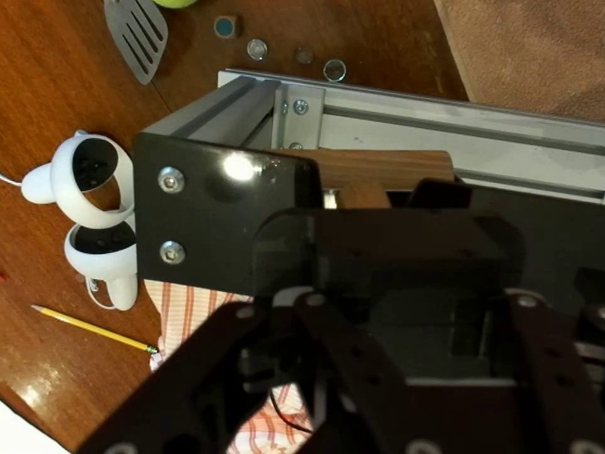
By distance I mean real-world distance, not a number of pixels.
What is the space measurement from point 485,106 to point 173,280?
1.134 feet

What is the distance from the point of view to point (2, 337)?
2.085 ft

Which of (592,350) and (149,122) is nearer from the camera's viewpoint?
(592,350)

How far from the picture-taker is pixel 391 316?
0.132 metres

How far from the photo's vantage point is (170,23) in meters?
0.448

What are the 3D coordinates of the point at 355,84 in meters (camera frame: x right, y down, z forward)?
(0.051, -0.139, 0.452)

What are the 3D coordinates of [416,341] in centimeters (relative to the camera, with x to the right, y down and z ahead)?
(3.3, 3.3, 13.4)

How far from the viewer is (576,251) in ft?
0.712

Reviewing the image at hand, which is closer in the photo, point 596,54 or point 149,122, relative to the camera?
point 596,54

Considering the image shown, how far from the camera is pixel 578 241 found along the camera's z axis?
215 mm

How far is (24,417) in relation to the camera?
0.701m

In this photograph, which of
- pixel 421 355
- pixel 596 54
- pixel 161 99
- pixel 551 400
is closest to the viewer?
pixel 551 400

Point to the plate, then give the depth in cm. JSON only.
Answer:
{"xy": [213, 207], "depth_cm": 22.8}

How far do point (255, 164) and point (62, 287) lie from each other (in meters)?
0.482

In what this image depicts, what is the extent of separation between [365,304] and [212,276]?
132 millimetres

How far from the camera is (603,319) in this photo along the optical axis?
0.115m

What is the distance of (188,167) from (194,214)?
0.079ft

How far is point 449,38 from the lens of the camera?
425mm

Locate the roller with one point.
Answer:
(396,165)
